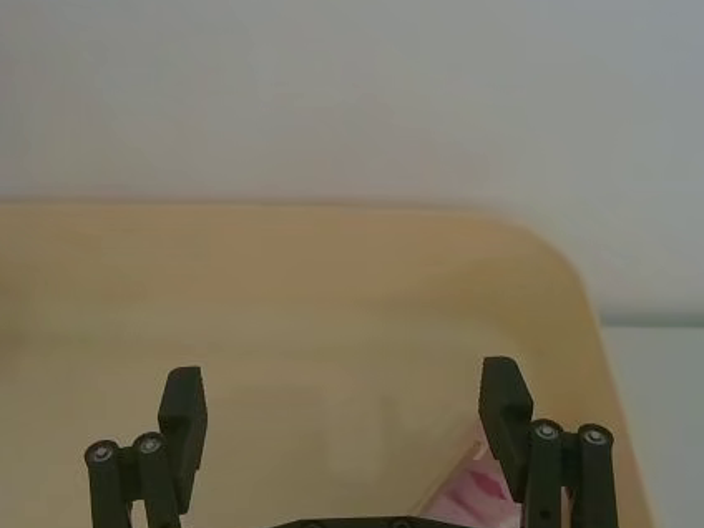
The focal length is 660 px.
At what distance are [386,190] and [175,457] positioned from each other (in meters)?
0.203

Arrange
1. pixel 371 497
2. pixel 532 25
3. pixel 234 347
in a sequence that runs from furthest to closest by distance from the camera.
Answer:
1. pixel 234 347
2. pixel 371 497
3. pixel 532 25

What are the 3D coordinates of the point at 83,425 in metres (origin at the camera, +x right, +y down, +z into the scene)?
(-0.138, 0.083, 0.327)

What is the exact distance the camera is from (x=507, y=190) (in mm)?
321

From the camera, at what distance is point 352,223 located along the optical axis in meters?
0.326

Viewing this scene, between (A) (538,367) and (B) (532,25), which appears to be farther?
(A) (538,367)

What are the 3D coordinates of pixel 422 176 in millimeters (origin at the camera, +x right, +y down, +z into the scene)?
(34, -42, 318)

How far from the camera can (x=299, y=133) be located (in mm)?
307

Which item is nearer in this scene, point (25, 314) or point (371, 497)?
point (371, 497)

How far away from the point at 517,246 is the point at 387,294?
0.073m

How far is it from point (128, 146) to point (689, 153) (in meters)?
0.263

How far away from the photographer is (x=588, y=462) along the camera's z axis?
14.5cm

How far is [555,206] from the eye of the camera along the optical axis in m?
0.325

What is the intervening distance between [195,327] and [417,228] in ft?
0.447

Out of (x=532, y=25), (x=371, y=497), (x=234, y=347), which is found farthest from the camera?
(x=234, y=347)

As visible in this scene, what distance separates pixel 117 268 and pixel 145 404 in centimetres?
7.8

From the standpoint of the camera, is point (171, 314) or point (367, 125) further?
point (171, 314)

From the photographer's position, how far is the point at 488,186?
1.048 ft

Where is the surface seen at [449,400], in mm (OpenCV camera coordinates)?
(48, 68, 327)

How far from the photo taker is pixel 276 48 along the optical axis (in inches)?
10.88

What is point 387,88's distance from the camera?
28.4 centimetres

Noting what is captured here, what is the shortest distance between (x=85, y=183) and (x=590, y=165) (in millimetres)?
254

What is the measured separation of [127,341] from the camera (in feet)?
1.191
